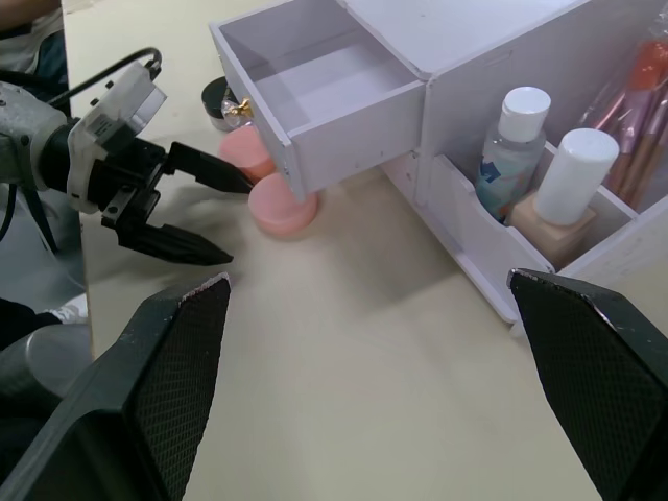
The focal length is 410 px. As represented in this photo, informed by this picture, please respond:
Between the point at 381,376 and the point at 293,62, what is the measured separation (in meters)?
0.236

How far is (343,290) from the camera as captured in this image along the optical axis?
0.935 feet

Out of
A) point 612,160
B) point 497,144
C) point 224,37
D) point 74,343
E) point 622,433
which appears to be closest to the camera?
point 622,433

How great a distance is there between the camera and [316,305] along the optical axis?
28.1 cm

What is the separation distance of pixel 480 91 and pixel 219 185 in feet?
0.688

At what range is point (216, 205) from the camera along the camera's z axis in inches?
13.37

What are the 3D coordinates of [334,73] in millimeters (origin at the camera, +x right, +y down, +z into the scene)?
(-1, -127, 300)

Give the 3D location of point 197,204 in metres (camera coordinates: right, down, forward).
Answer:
(-0.115, -0.036, 0.342)

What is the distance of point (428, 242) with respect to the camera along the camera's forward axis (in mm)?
302

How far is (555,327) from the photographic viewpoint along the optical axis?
8.4cm

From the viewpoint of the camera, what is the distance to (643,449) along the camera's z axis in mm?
61

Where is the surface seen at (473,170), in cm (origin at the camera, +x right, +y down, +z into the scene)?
(9.5, -5.3, 28.4)

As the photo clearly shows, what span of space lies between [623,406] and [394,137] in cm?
20.1

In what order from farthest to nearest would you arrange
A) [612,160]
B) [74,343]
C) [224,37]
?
1. [74,343]
2. [224,37]
3. [612,160]

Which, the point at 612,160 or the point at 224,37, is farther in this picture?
the point at 224,37

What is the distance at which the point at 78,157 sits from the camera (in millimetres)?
255

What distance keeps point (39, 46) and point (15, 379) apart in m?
0.888

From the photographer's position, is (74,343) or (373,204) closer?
(373,204)

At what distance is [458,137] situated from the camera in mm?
255

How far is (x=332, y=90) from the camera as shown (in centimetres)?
29.0

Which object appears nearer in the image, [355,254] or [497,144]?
[497,144]

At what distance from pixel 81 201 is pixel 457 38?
0.262 m

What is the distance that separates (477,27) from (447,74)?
0.154 ft
